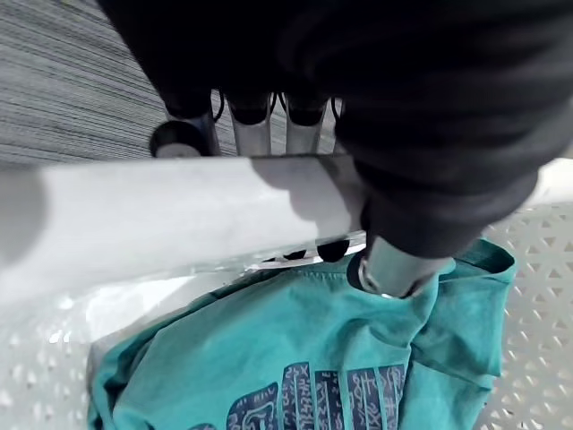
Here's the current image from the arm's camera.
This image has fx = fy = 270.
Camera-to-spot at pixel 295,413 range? ~17.1 centimeters.
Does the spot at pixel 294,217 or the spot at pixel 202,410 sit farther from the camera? The spot at pixel 202,410.
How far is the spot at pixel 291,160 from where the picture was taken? ~6.0 centimeters.
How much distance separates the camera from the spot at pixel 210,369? ~14.9 centimeters.
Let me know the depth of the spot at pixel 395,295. ~8.0 centimeters.
